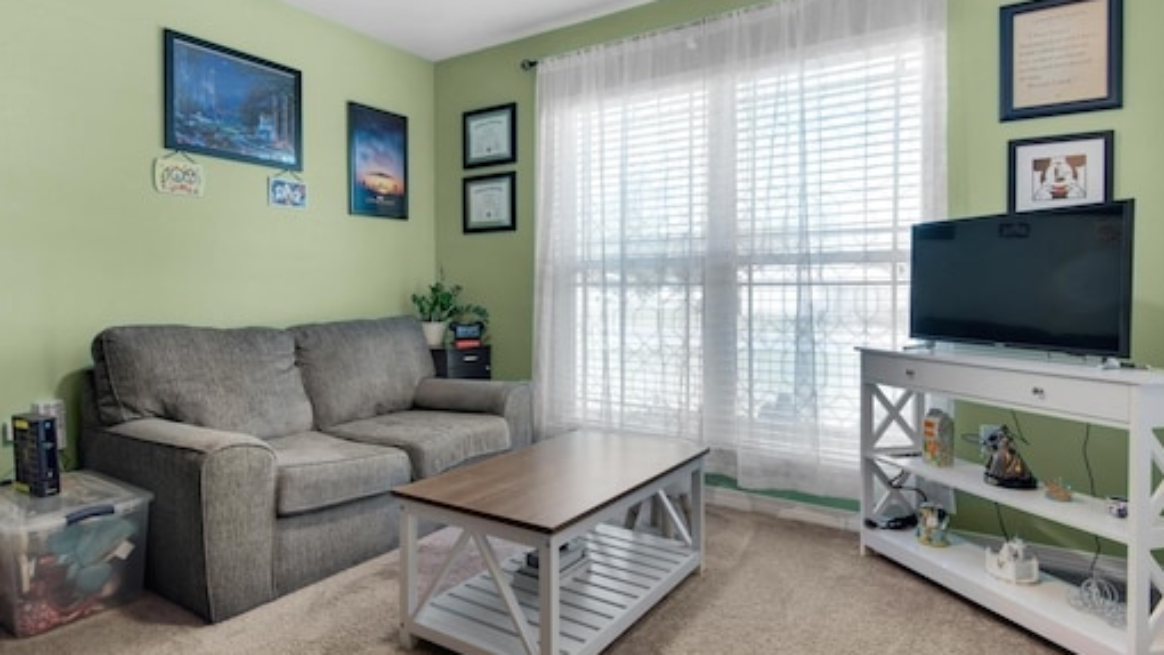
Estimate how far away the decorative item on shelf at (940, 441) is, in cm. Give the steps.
Edge pixels: (938, 408), (938, 466)
Actual size ≈ 22.2 cm
Size in pixels = 466 − 408 = 58 px
Focal length ≈ 660 px
Depth = focal length × actual size / size in pixels = 660 × 22.2 / 58 = 252.6 cm
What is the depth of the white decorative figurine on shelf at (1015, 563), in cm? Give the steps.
Edge pixels: (985, 562), (1038, 562)
Actual size ≈ 17.9 cm
Size in pixels = 1038 − 985 = 53 px
Depth = focal length × actual size / size in pixels = 660 × 17.9 / 53 = 222.9 cm
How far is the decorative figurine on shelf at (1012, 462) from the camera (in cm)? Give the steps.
Edge pixels: (998, 427), (1032, 490)
Actual size ≈ 24.9 cm
Size in pixels = √((1032 − 998)² + (490 − 427)²) = 72 px
Depth = focal length × actual size / size in pixels = 660 × 24.9 / 72 = 228.2 cm
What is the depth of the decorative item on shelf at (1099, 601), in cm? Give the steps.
Edge pixels: (1074, 590), (1126, 616)
Actual size ≈ 17.9 cm
Size in pixels = √((1126 − 1074)² + (616 − 590)²) = 58 px
Depth = focal length × actual size / size in pixels = 660 × 17.9 / 58 = 203.7 cm
